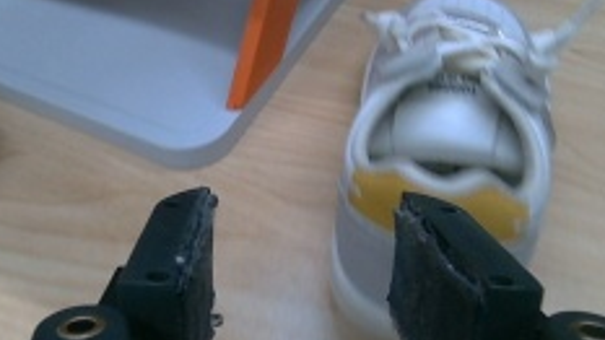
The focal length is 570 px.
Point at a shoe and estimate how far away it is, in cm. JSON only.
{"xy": [453, 133], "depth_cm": 16.8}
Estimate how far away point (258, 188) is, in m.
0.22
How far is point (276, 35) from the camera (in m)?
0.23
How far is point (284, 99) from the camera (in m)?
0.25
